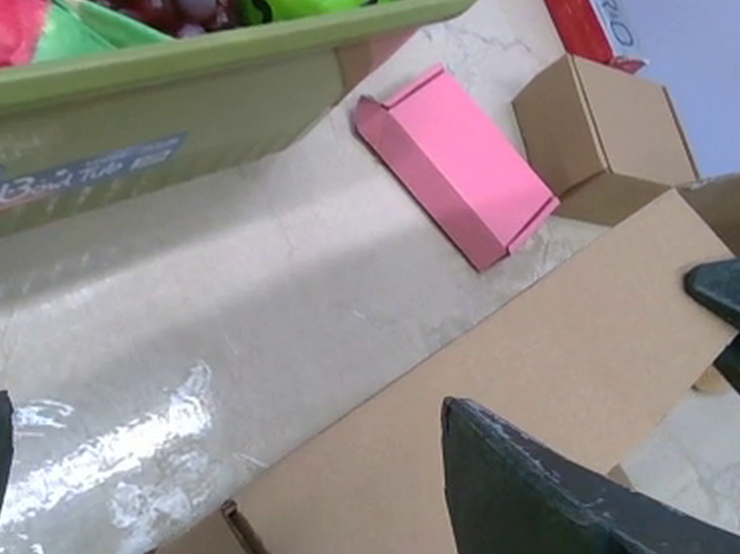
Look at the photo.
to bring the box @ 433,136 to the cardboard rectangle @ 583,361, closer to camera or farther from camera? closer
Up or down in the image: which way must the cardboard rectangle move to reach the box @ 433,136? up
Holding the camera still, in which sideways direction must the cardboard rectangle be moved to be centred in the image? left
